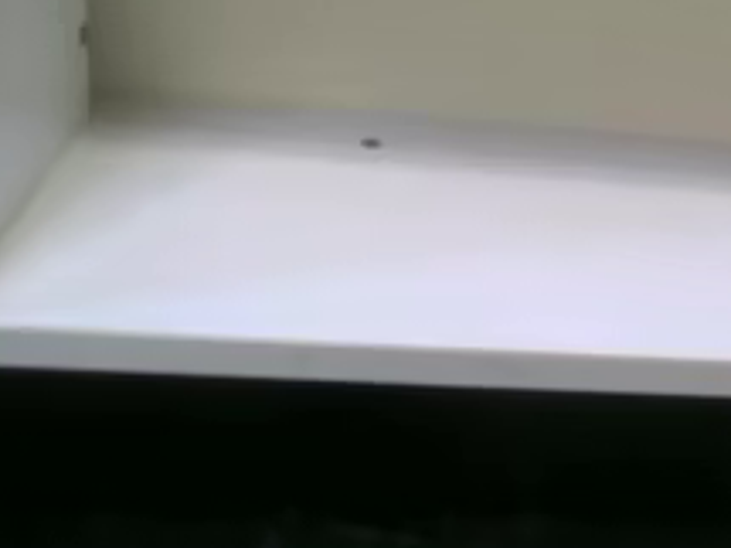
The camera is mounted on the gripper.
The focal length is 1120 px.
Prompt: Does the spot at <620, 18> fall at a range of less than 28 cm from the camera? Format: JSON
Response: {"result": false}

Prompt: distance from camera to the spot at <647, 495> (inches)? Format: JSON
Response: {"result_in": 15.8}

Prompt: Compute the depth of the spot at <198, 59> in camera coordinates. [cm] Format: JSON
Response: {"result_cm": 48.7}

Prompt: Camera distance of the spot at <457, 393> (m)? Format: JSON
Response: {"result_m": 0.461}

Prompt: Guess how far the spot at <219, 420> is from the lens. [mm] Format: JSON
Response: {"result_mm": 445}

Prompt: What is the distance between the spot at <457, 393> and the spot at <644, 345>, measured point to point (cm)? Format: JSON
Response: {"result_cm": 15.2}

